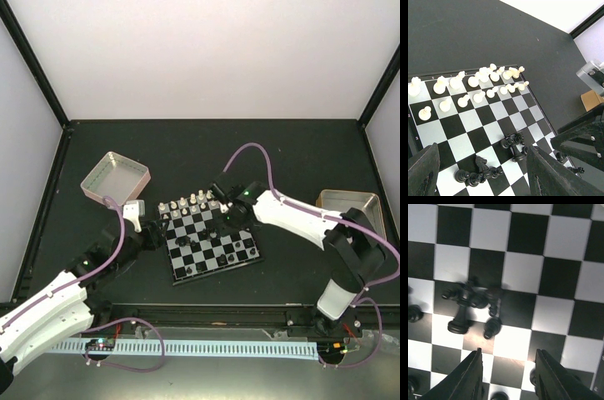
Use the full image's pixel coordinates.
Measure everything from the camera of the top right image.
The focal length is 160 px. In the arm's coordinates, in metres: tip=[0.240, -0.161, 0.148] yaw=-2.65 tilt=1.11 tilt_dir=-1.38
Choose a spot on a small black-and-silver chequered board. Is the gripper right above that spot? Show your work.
Small black-and-silver chequered board: pixel (473, 120)
Where the gripper would land: (425, 178)
Gap right in the image ≈ 0.054 m
Gap up in the image ≈ 0.086 m
Image right, in the arm's axes = (cos(yaw), sin(yaw)) = (cos(-2.65), sin(-2.65)) = (-0.882, -0.472)
Image up, in the arm's axes = (-sin(yaw), cos(yaw)) = (0.472, -0.882)
Move = gap right · image right + gap up · image up = 0.054 · (-0.882, -0.472) + 0.086 · (0.472, -0.882) = (-0.007, -0.101) m
New position = tip + move = (0.240, -0.161) + (-0.007, -0.101) = (0.233, -0.262) m
Distance to move = √((-0.007)² + (-0.101)²) = 0.101 m
Lined up (within 0.02 m)? 0.101 ≥ 0.02, so no
